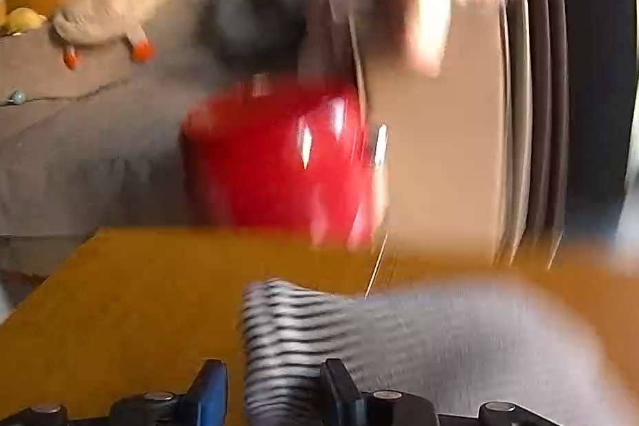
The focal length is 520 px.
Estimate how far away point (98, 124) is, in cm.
112.9
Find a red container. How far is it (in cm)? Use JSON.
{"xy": [273, 152], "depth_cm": 57.8}
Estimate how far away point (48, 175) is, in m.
1.098
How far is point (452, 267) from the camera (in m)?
0.334
